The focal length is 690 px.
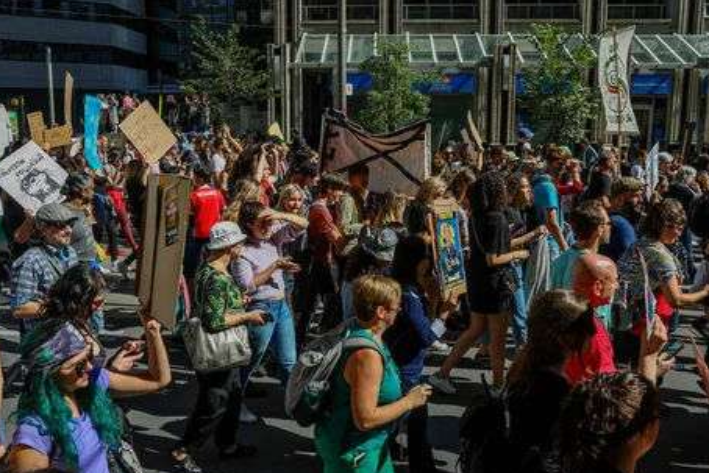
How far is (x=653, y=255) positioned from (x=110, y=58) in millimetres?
54895

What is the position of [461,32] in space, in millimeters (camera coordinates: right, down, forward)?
(4774, -9152, 31213)

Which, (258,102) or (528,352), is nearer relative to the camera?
(528,352)

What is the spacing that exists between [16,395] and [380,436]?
3.95m

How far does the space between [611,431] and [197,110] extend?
29191 mm

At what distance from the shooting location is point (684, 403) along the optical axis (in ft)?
19.6

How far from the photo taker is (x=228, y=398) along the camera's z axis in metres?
4.64

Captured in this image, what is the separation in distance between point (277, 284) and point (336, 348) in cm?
212

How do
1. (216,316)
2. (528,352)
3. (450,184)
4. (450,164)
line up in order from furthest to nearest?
(450,164), (450,184), (216,316), (528,352)

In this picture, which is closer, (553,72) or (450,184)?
(450,184)

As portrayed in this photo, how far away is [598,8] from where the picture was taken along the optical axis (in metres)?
30.7

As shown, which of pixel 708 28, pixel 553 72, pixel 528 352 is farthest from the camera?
pixel 708 28

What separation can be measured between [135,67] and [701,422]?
59561mm

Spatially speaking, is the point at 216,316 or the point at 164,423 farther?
the point at 164,423

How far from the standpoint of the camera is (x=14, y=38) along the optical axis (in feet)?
163

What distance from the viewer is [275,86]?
2846cm

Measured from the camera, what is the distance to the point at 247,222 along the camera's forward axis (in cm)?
531

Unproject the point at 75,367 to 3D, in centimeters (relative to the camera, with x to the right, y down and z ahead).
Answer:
(-113, 53, 279)

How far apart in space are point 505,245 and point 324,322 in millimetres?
1645

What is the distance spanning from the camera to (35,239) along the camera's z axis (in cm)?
480

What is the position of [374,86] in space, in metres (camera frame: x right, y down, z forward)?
(0.77, -5.95, 27.58)

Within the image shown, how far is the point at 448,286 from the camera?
18.6ft

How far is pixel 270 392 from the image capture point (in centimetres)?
614
